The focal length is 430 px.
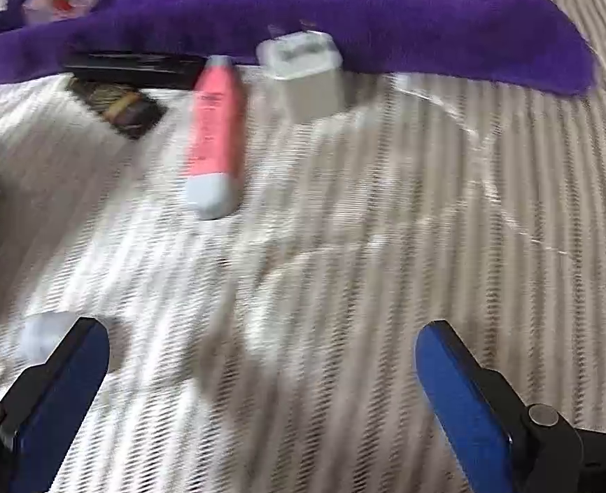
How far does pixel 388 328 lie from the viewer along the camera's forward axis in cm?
13.1

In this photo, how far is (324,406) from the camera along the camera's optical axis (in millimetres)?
123

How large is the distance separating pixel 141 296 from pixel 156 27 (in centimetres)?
12.8

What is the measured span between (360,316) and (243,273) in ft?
0.139

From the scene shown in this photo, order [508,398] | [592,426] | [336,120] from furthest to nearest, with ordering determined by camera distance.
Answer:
[336,120], [592,426], [508,398]

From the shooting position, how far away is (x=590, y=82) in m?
0.153

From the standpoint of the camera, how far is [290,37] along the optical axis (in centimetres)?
16.0

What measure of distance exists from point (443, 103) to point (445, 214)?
0.175 feet

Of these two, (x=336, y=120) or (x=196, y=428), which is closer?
(x=196, y=428)

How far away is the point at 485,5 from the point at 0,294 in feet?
0.779

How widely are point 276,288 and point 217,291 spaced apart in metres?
0.020

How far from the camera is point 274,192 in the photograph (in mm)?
160

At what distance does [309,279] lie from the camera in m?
0.142

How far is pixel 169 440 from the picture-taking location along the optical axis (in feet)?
0.403

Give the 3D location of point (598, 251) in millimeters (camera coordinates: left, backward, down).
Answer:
(-107, -129, 4)

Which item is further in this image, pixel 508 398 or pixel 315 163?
pixel 315 163

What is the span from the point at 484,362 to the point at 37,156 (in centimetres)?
22.2

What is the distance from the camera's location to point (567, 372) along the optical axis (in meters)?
0.114

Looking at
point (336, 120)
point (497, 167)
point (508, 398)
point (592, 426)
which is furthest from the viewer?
point (336, 120)

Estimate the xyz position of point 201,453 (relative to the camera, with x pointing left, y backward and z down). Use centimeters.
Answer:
(3.0, -12.0, 6.5)

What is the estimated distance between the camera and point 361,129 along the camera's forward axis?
16.7 centimetres

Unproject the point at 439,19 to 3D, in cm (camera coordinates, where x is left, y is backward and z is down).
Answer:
(-5.6, -14.7, -8.7)

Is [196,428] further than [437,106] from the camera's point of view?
No
